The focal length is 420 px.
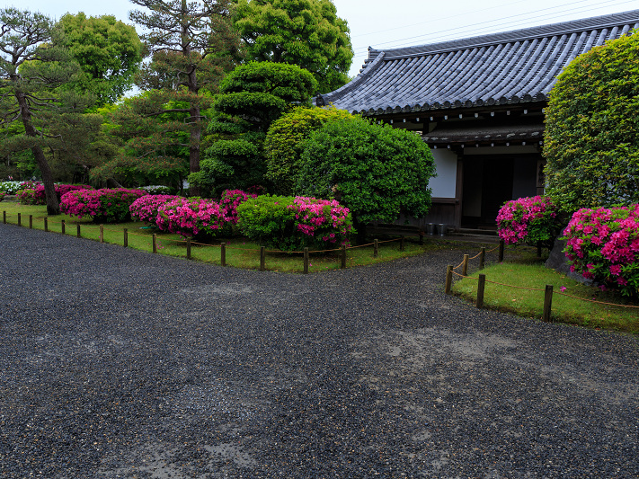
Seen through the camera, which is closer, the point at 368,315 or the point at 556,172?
the point at 368,315

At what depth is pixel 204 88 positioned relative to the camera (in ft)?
57.3

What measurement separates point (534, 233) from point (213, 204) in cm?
867

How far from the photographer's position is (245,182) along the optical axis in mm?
13916

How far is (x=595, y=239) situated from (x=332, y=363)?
4.50 meters

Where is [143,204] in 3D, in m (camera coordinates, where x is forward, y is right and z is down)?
(15.59, -6.56, -1.30)

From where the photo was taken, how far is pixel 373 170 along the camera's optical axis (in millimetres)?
11034

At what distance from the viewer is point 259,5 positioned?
2541 centimetres

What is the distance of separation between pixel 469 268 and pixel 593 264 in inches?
138

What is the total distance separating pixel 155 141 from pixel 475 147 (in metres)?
11.9

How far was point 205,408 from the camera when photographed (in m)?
3.88

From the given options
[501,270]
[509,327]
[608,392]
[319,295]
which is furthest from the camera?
[501,270]

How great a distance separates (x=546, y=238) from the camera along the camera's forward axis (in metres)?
9.44

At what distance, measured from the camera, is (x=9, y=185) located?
33.7 meters

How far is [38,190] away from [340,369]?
28130mm

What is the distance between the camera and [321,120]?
1258 centimetres

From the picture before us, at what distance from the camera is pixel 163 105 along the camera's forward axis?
58.1 feet

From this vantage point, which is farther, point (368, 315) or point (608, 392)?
point (368, 315)

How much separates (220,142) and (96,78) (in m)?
26.8

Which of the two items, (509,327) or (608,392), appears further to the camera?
(509,327)

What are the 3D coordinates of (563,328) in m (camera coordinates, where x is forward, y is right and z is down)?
(6.17, 3.50, 1.28)

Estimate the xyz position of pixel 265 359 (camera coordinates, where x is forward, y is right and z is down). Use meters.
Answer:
(4.96, -0.64, 1.42)

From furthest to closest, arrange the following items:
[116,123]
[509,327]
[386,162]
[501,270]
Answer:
[116,123], [386,162], [501,270], [509,327]
